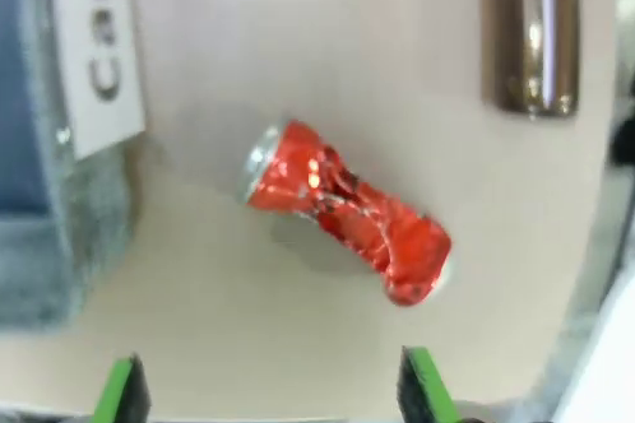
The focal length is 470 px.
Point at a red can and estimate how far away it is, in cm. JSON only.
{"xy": [348, 212], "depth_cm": 22.6}
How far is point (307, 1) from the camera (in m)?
0.229
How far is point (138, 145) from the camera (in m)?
0.253
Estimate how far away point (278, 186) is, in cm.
21.5
